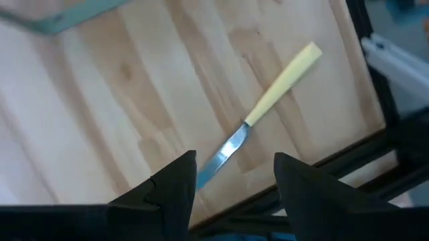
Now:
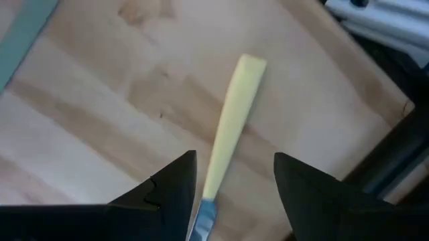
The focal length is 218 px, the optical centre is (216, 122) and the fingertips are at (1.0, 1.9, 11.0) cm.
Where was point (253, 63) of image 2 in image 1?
[315, 50]
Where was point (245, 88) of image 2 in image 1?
[303, 63]
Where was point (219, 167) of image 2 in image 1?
[263, 107]
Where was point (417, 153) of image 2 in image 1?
[372, 154]
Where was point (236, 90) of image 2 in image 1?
[296, 63]
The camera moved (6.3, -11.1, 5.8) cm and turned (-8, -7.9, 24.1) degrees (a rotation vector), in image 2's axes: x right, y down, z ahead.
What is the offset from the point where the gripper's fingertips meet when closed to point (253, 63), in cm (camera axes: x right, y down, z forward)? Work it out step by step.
In image 1: (315, 50)
Lens distortion: small
Without the rotation = (315, 50) rotated by (8, 7.9, -24.1) degrees = (310, -38)
Parallax in y = -38 − 63 = -101 px
Pixels from centre = -38 − 122 = -160 px
Depth = (focal length × move down − pixels from centre × move ahead) / parallax = (218 × (-11.1) − (-160) × 5.8) / (-101) = (-2419.8 − (-928)) / (-101) = -1491.8 / (-101) = 14.8 cm
Right of the camera = (x − centre x) × depth / focal length = (253 − 216) × 14.8 / 218 = 2.5 cm
Down from the camera = (y − centre y) × depth / focal length = (63 − 122) × 14.8 / 218 = -4.0 cm
From the fingertips = (right, down, depth) − fingertips = (2.5, -4.0, 14.8) − (1.0, 1.9, 11.0) = (1.5, -5.9, 3.8) cm
Would closing now pinch that exact spot? no
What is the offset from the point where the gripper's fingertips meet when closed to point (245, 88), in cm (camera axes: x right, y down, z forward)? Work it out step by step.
In image 1: (303, 63)
Lens distortion: small
Without the rotation = (303, 63) rotated by (8, 7.9, -24.1) degrees = (303, -17)
Parallax in y = -17 − 88 = -105 px
Pixels from centre = -17 − 122 = -139 px
Depth = (focal length × move down − pixels from centre × move ahead) / parallax = (218 × (-11.1) − (-139) × 5.8) / (-105) = (-2419.8 − (-806.2)) / (-105) = -1613.6 / (-105) = 15.4 cm
Right of the camera = (x − centre x) × depth / focal length = (245 − 216) × 15.4 / 218 = 2.0 cm
Down from the camera = (y − centre y) × depth / focal length = (88 − 122) × 15.4 / 218 = -2.4 cm
From the fingertips = (right, down, depth) − fingertips = (2.0, -2.4, 15.4) − (1.0, 1.9, 11.0) = (1.0, -4.3, 4.4) cm
Would closing now pinch that exact spot? no
